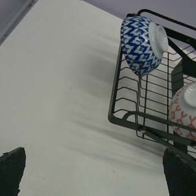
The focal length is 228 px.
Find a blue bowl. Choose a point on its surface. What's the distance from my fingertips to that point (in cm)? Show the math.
Where the fingertips would meet: at (91, 163), depth ≈ 14.8 cm
Blue bowl: at (143, 44), depth ≈ 39.3 cm
Ahead = object depth − fingertip depth = 39.3 − 14.8 = 24.5 cm
Right of the fingertips ≈ 7.6 cm
Down from the fingertips ≈ -16.6 cm
Total distance = √(ahead² + right² + down²) = √(24.5² + 7.6² + (-16.6)²) = 30.6 cm
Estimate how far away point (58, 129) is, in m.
0.439
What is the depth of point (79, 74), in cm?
51.5
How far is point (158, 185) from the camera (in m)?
0.447
